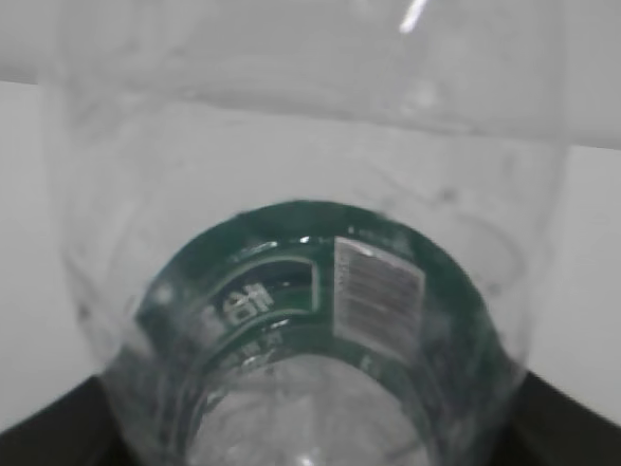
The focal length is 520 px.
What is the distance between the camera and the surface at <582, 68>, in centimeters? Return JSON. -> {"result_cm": 35.2}
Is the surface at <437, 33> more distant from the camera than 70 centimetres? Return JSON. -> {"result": false}
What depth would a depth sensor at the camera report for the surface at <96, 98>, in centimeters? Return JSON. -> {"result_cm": 34.9}
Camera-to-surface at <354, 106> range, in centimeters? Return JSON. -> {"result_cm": 37.9}
